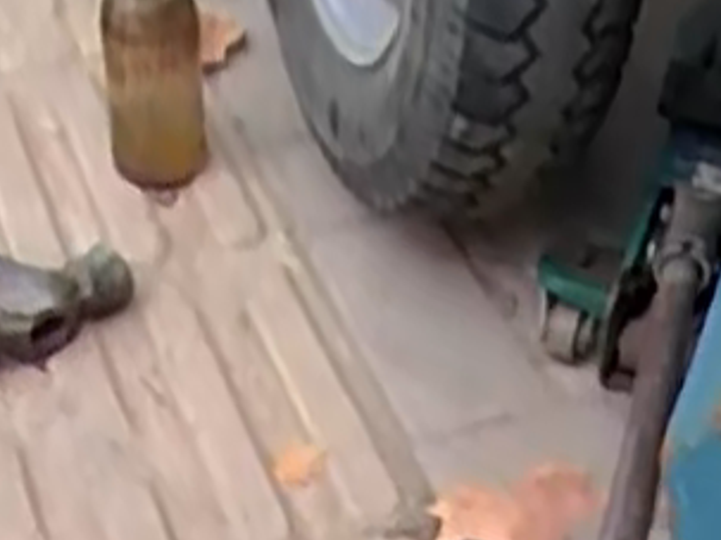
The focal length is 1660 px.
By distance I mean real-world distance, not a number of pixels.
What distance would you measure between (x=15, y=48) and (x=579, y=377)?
0.514m

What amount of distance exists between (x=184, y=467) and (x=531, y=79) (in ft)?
0.969

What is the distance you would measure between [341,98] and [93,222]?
8.02 inches

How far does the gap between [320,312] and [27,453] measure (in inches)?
7.71

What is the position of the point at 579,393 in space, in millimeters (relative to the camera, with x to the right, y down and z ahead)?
(123, 70, 932)

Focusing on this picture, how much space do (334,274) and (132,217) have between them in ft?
0.465

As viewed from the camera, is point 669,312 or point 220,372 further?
point 220,372

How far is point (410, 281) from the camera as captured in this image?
1.025 metres

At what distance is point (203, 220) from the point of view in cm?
106.5

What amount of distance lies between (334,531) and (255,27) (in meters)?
0.470

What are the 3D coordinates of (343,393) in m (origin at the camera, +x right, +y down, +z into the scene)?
(-0.009, 0.071, 0.952)

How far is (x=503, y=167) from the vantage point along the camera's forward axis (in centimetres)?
83.5

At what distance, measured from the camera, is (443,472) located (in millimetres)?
891

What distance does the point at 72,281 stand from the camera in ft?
3.160

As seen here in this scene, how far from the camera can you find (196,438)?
3.029 ft

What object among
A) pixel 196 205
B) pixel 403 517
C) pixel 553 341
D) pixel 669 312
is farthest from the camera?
pixel 196 205

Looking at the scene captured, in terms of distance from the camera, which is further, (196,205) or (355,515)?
(196,205)

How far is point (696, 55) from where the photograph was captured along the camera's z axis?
1008 millimetres

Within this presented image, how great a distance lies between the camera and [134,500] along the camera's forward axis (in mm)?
893

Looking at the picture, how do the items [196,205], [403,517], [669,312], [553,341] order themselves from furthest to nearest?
[196,205]
[553,341]
[403,517]
[669,312]

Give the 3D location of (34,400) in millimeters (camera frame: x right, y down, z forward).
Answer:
(-185, 74, 949)

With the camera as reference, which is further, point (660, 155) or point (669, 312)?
point (660, 155)

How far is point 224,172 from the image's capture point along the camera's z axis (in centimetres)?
110.3
